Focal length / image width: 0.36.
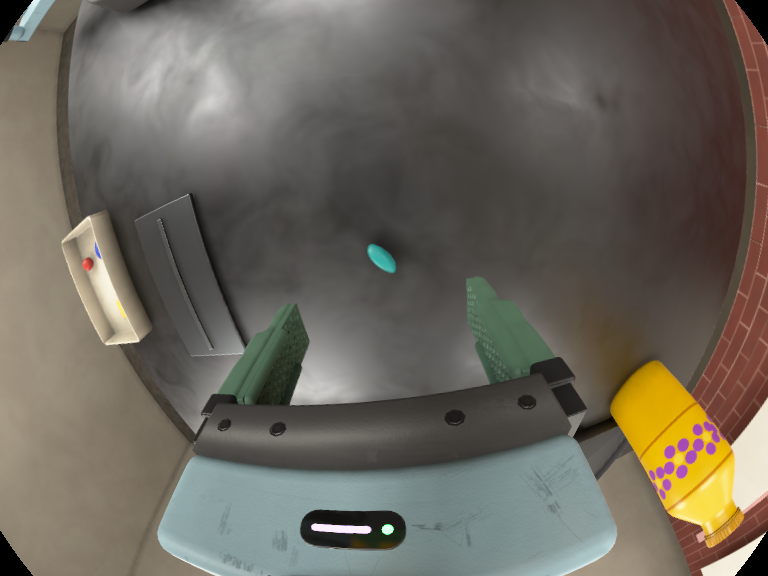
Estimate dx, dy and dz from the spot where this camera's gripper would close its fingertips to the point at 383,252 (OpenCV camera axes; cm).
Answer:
(0.0, -3.8, 2.9)

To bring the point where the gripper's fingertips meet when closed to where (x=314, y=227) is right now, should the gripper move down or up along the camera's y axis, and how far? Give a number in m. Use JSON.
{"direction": "up", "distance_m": 0.056}

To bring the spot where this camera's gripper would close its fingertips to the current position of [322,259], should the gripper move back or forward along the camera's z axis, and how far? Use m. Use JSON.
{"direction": "forward", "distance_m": 0.040}

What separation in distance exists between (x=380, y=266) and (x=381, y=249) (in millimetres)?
11

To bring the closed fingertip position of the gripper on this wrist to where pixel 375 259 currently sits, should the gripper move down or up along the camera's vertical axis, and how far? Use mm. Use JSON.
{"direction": "up", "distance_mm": 33}

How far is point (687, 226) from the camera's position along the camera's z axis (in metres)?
0.166

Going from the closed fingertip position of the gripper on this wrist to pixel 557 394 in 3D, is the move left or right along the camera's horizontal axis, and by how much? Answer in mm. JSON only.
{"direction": "right", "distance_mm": 51}

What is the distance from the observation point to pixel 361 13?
0.382ft

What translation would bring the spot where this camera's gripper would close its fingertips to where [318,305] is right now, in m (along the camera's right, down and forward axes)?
(-0.051, 0.000, 0.056)

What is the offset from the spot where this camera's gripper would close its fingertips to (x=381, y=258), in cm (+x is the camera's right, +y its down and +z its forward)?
(-0.1, -3.4, 2.9)

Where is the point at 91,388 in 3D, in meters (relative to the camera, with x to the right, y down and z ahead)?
(-1.889, 0.649, 0.942)

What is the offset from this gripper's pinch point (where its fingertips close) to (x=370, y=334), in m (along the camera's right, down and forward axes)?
(-0.010, 0.024, 0.067)

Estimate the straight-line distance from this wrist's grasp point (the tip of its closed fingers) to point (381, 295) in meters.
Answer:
0.053

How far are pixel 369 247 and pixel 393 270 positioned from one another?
0.023 m

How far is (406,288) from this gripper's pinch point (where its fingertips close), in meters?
0.054

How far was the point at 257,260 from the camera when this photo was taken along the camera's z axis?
0.193m

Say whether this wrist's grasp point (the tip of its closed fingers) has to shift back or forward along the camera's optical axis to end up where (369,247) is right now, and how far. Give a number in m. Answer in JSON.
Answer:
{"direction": "forward", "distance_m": 0.028}

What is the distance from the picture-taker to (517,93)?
139mm

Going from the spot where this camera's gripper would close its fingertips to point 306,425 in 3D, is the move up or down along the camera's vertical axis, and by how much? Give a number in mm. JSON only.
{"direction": "down", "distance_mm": 20}
